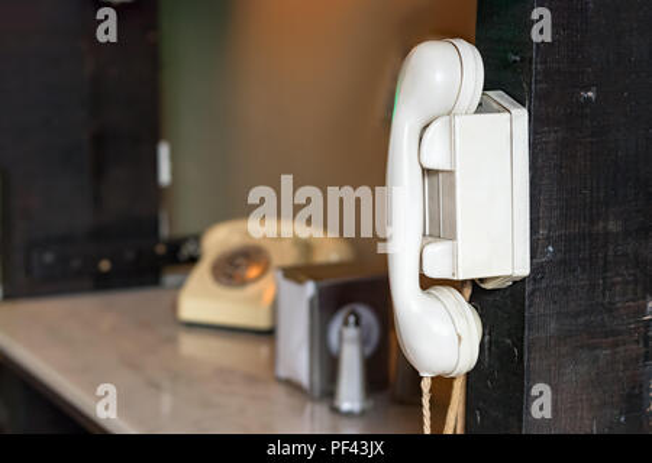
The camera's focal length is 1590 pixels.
Let me know the length of the beige telephone @ 247,274.
About 0.22m.
The white telephone handset @ 433,308 or the beige telephone @ 247,274: which one is nearer the camera?
Closer: the white telephone handset
Before I go further, how long is the white telephone handset @ 433,308?
It's 0.22m long.
